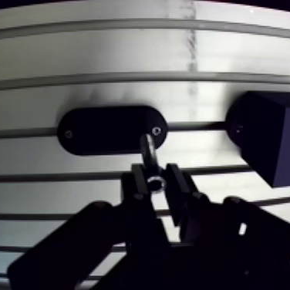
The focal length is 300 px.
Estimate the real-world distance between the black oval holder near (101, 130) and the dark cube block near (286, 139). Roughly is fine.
17 cm
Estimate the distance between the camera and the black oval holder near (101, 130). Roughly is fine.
27 cm
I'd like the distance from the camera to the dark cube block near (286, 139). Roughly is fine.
23 cm
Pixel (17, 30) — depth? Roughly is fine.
24 cm
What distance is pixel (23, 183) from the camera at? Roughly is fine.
29 cm
